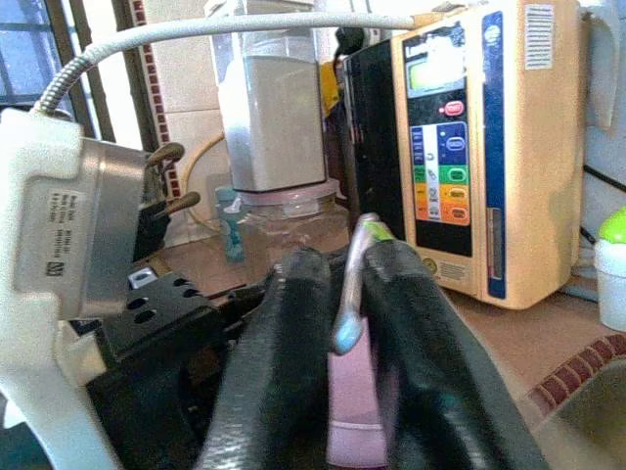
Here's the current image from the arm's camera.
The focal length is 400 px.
**Where along the depth axis is the utensil @ (353, 278), counting from the camera? Answer in a sentence.**
The depth is 9.7 centimeters.

**Is the surface at (283, 206) located more distant from the camera compared to the surface at (293, 293)?**
yes

**So is the surface at (8, 328) further from the camera than 20 centimeters, would you say?**
no

**Say how much deeper the surface at (354, 105) sits than the surface at (174, 302). Tell me briefly.**
Estimated 36.9 centimeters.

**Need the farther of the surface at (200, 152) and the surface at (418, 23) from the camera. Tell me briefly.**
the surface at (200, 152)

